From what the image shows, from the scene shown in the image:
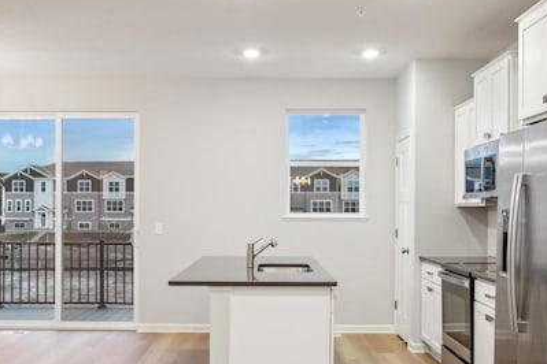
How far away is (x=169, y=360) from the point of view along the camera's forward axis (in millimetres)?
4938

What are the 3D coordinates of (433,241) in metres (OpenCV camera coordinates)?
(1.50, 0.56, 5.41)

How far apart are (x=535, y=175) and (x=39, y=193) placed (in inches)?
206

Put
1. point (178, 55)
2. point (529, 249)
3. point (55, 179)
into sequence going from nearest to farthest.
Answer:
1. point (529, 249)
2. point (178, 55)
3. point (55, 179)

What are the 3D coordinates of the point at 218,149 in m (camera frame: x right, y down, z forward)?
(-0.60, -0.35, 6.25)

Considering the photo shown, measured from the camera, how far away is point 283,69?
5850 millimetres

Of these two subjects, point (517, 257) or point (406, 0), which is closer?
point (517, 257)

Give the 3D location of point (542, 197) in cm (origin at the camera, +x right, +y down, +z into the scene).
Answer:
(127, 8, 275)

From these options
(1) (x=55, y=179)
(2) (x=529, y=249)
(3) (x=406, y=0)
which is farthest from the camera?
(1) (x=55, y=179)

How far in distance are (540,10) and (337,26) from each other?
5.36ft

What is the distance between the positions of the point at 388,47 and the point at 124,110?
290 cm

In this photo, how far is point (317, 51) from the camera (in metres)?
5.20

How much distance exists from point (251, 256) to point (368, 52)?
2339mm

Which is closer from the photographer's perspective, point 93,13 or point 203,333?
point 93,13

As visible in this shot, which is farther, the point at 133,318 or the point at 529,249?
the point at 133,318

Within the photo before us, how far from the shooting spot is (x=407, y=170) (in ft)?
18.8

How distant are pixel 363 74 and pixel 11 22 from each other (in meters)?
3.41

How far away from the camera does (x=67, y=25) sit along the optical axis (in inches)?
175

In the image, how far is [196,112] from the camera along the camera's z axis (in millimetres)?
6256

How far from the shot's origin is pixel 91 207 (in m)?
6.30

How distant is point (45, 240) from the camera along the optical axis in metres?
6.32

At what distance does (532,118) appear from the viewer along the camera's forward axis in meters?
3.26

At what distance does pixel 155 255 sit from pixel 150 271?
0.19m
